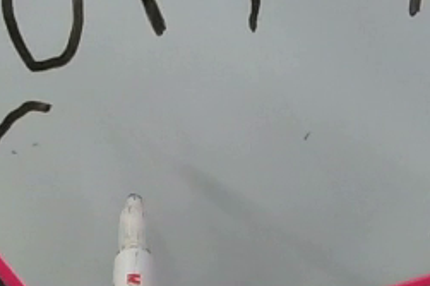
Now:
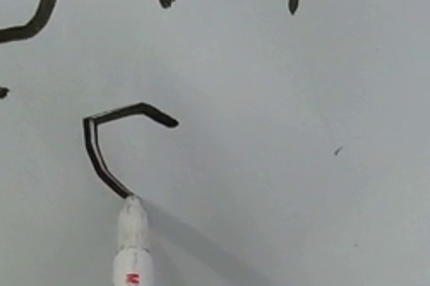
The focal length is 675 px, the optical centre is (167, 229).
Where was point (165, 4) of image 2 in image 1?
[158, 33]
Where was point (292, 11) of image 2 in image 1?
[252, 29]
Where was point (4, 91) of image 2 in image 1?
[48, 106]
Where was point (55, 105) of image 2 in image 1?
[86, 114]
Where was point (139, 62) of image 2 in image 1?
[144, 77]
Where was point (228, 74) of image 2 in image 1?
[212, 82]
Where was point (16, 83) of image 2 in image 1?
[56, 99]
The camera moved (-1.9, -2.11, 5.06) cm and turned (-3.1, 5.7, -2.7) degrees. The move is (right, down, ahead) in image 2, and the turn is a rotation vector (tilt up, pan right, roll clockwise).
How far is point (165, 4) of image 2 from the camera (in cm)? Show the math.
Match in image 1: (158, 33)
Lens distortion: small
Without the rotation = (158, 33) rotated by (3.1, -5.7, 2.7) degrees = (100, -10)
Parallax in x = 100 - 165 = -65 px
Pixels from centre = 100 - 167 = -67 px
Depth = (focal length * move right - pixels from centre * move ahead) / parallax = (675 * (-1.9) - (-67) * 5.06) / (-65) = (-1282.5 - (-339.02)) / (-65) = -943.48 / (-65) = 14.5 cm
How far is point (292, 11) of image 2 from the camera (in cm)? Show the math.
Match in image 1: (252, 29)
Lens distortion: small
Without the rotation = (252, 29) rotated by (3.1, -5.7, 2.7) degrees = (196, -7)
Parallax in x = 196 - 292 = -96 px
Pixels from centre = 196 - 167 = 29 px
Depth = (focal length * move right - pixels from centre * move ahead) / parallax = (675 * (-1.9) - 29 * 5.06) / (-96) = (-1282.5 - 146.74) / (-96) = -1429.24 / (-96) = 14.9 cm
